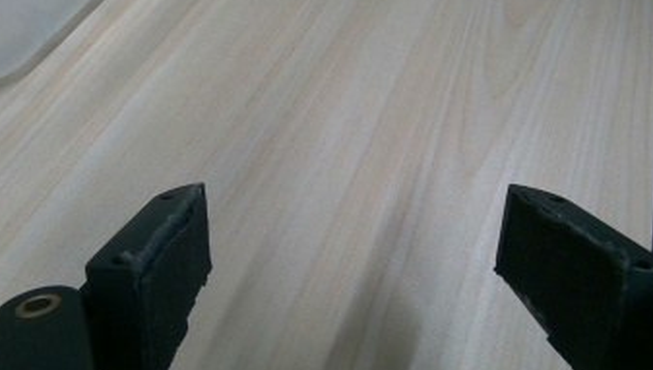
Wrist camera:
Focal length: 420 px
Operator: the depth at the point at (373, 363)?
a. 4.8 inches
b. 6.9 inches
Robot: a
Operator: What is the distance between the camera and the point at (512, 132)?
a. 3.9 inches
b. 1.4 inches
c. 6.4 inches
d. 2.3 inches
Robot: c
Operator: What's the distance from my viewpoint to the point at (256, 320)?
a. 2.9 inches
b. 1.7 inches
c. 8.1 inches
d. 4.8 inches
Robot: d
Operator: Quick check: how far is the point at (512, 132) from the point at (316, 221)?
a. 14.6 inches
b. 7.0 inches
c. 3.4 inches
d. 30.3 inches
Robot: c
